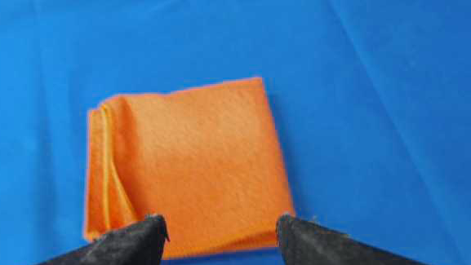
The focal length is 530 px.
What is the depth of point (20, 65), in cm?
45.8
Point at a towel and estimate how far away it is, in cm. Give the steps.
Position in the image: (192, 156)
Opposite edges: (87, 184), (282, 159)
Size in the image = √((282 - 87)² + (184 - 159)²) = 197 px
Real size ≈ 13.8 cm
Depth = focal length × real size / size in the image = 530 × 13.8 / 197 = 37.1 cm
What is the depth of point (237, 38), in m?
0.47
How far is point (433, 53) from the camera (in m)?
0.45
